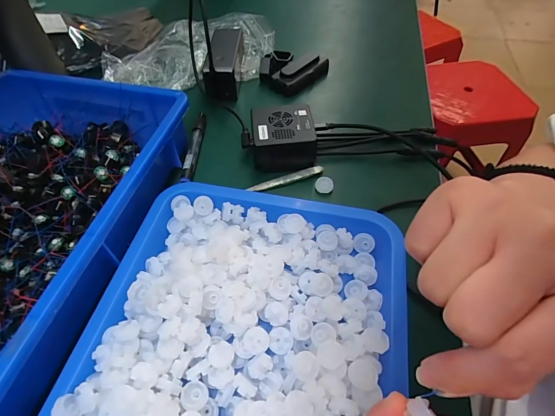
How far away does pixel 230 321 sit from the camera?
270mm

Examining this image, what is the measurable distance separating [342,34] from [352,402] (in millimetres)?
634

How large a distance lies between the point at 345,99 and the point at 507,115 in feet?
2.15

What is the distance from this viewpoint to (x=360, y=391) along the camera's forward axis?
234 mm

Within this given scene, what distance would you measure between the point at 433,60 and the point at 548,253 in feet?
4.43

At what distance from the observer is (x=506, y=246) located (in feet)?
0.41

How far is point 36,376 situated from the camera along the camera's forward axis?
0.827ft

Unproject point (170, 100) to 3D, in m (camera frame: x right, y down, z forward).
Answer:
(-0.132, -0.131, 0.382)

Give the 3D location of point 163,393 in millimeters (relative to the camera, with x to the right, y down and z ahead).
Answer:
(-86, 139, 235)

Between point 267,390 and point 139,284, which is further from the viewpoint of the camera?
point 139,284

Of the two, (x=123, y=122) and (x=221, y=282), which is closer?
(x=221, y=282)

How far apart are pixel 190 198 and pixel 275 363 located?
18.9cm

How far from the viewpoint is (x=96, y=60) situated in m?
0.53

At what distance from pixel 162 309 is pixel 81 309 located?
0.291 feet

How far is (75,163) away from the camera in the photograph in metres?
0.36

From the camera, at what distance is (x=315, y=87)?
0.52 meters

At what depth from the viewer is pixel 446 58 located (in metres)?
1.26

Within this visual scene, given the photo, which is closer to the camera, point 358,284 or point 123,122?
point 358,284

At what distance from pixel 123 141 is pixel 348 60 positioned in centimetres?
39.5

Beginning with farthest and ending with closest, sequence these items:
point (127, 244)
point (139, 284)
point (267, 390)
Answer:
point (127, 244)
point (139, 284)
point (267, 390)

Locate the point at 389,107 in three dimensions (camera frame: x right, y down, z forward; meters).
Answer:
(0.169, -0.153, 0.500)

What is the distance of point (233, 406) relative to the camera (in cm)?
24.5

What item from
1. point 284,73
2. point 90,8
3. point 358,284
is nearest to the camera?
point 358,284
